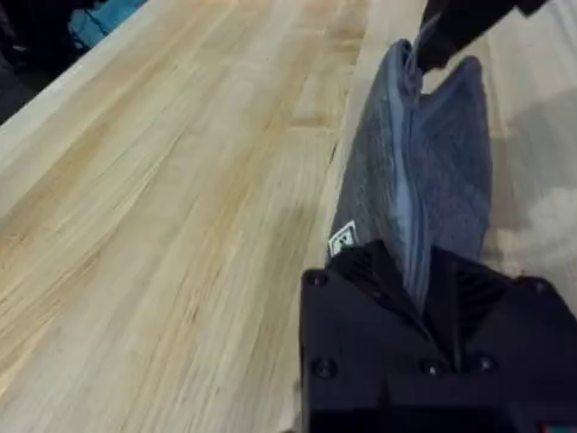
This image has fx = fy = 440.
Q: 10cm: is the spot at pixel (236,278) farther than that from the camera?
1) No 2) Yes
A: 2
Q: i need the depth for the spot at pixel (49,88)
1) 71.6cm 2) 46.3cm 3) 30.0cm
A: 2
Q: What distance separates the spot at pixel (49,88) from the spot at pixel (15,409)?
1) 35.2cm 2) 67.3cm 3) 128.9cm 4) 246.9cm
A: 1
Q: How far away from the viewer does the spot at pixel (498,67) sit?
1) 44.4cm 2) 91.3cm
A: 1
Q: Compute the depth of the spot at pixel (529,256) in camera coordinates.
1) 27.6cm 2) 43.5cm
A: 1
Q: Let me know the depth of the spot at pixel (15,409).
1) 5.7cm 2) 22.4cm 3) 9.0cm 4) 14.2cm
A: 2
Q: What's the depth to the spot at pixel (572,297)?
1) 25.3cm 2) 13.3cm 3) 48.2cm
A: 1
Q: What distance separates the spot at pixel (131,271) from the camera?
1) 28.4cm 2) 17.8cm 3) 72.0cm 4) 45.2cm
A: 1
